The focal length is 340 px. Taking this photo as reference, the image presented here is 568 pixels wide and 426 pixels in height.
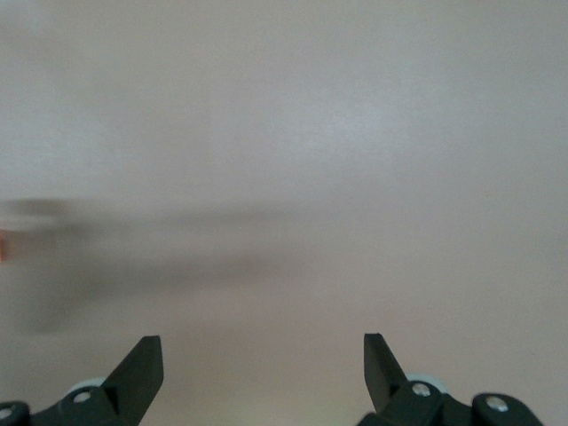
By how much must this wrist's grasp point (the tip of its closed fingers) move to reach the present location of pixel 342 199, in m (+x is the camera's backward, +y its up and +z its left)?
(-0.445, 0.087, -0.110)

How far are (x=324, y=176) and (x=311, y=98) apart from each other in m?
0.133

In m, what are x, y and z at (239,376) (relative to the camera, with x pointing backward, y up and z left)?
(-0.648, -0.308, 0.089)

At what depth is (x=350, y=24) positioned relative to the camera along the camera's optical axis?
566 mm

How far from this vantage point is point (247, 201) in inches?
24.16

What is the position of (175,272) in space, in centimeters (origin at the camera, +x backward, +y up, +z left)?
(-63.2, -10.6, 20.5)

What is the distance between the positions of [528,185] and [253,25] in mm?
546

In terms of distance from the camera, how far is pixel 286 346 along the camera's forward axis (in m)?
0.649

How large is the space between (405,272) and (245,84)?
0.437 metres

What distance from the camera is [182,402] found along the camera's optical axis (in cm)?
65.6

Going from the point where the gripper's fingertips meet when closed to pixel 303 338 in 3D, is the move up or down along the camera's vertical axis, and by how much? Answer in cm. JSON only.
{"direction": "down", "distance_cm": 17.4}

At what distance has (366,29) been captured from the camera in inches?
22.35

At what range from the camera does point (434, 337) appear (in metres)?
0.642

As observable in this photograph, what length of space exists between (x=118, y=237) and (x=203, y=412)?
1.223 ft

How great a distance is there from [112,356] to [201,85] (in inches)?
20.67

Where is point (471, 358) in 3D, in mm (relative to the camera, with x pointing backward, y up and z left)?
(-646, -275, -352)

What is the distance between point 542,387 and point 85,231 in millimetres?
908

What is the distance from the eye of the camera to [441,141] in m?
0.586

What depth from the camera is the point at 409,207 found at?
60.6cm

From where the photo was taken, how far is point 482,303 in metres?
0.629

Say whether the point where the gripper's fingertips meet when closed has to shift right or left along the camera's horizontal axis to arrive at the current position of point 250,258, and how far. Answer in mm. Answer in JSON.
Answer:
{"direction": "left", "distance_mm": 54}

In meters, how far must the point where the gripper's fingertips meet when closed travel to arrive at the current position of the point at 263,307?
0.490
